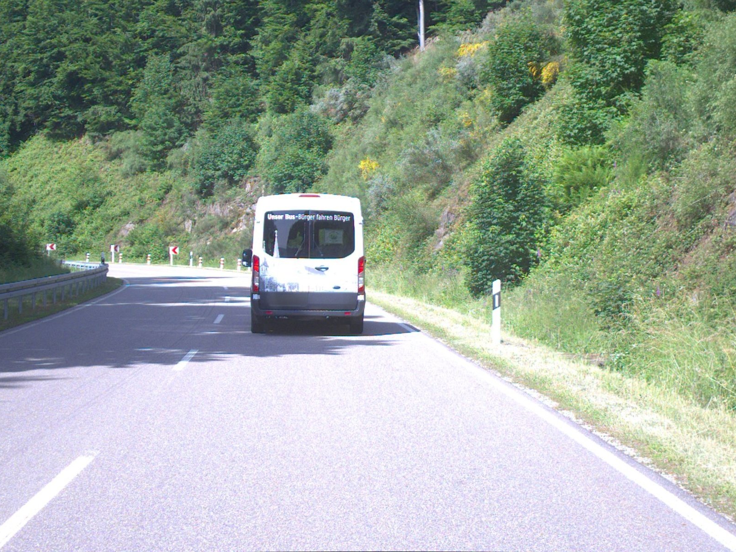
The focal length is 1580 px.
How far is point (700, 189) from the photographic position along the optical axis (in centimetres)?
2880

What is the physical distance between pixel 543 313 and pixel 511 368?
38.8 feet

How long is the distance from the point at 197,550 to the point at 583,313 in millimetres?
21569

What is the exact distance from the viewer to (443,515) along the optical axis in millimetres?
9085

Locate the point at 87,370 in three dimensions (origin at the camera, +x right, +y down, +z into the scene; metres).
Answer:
(-3.45, 1.16, 19.39)

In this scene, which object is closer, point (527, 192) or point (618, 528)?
point (618, 528)

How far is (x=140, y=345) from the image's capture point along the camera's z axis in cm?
2439

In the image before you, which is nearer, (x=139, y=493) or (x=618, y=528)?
(x=618, y=528)

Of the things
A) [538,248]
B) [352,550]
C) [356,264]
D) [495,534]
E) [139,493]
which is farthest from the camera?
[538,248]

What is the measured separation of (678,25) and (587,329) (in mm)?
21697

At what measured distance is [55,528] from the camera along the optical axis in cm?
861

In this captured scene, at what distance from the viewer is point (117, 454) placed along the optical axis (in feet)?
38.5

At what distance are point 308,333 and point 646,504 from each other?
1814 centimetres

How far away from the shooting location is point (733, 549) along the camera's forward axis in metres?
8.21

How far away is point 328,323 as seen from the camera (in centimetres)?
2763

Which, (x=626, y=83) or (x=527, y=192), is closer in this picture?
(x=527, y=192)

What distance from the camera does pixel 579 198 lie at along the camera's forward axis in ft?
144

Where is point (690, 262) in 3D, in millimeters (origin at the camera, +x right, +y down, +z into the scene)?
(5819, -239, 28446)

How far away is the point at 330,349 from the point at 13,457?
40.5ft

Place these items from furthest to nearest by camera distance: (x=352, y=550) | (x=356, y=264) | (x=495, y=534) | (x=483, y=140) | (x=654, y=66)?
1. (x=483, y=140)
2. (x=654, y=66)
3. (x=356, y=264)
4. (x=495, y=534)
5. (x=352, y=550)

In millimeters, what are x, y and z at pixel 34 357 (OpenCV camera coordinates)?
(-4667, 1125, 22052)

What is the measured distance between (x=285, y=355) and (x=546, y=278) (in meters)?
14.2

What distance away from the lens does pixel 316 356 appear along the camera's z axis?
22263 mm
